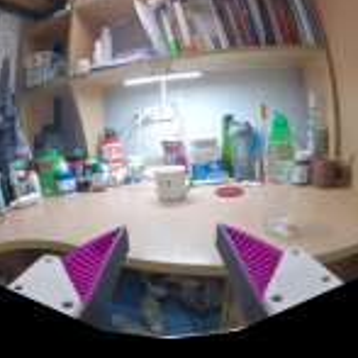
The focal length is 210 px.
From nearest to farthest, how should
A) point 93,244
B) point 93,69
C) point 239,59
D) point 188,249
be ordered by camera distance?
point 93,244 < point 188,249 < point 93,69 < point 239,59

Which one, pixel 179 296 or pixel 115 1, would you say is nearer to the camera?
pixel 115 1

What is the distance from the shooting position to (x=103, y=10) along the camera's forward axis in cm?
68.7

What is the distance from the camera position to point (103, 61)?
760 mm

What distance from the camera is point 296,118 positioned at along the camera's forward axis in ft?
2.96

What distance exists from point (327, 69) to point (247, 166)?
465 mm

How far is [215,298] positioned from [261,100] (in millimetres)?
1037

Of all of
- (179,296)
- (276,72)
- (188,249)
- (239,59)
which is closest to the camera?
(188,249)

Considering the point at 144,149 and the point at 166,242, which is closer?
the point at 166,242

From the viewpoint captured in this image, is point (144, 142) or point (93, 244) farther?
point (144, 142)

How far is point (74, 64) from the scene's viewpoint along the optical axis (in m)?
0.71

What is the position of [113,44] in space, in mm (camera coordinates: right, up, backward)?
(-368, 734, -976)

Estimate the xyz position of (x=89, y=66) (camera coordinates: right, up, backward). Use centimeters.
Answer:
(-34.4, 41.4, -67.4)

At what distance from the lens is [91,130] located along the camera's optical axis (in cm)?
89.3

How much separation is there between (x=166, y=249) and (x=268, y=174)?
23.1cm

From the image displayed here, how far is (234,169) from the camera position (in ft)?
2.50

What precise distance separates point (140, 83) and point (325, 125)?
893mm

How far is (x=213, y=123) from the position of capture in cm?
100.0

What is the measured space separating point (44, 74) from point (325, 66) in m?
1.14

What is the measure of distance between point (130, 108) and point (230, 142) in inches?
23.50

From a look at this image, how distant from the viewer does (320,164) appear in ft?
1.81

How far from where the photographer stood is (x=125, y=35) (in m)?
0.94

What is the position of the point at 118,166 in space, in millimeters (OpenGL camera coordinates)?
(-274, 50, -938)
